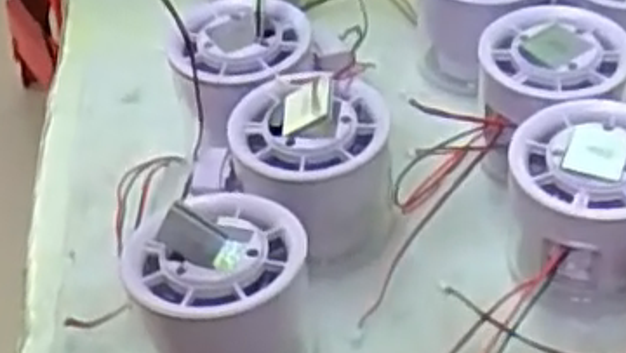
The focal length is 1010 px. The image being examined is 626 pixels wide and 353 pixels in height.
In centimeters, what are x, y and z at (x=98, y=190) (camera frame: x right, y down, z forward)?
(-9.1, 0.6, 43.0)

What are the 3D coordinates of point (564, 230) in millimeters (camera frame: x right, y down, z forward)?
(82, 18, 329)

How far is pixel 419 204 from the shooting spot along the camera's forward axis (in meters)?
0.403

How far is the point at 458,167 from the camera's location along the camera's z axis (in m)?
0.391

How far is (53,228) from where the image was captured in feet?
1.364

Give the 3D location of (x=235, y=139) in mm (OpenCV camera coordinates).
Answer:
(-28, -13, 366)

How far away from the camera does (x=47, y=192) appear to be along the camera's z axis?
0.434m

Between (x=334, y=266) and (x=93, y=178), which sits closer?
(x=334, y=266)

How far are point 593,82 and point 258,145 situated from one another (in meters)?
0.125

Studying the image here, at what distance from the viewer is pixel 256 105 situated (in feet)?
1.228

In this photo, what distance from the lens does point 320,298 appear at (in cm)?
37.2

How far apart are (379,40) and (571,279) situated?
196 mm

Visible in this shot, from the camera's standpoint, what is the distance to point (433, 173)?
1.277ft

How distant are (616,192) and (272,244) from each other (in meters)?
0.113

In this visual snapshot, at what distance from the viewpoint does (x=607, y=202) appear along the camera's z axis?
327mm

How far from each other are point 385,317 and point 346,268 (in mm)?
25

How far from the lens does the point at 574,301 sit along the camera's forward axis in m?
0.359

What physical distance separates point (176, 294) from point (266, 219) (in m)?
0.040

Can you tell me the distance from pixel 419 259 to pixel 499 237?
0.036 m
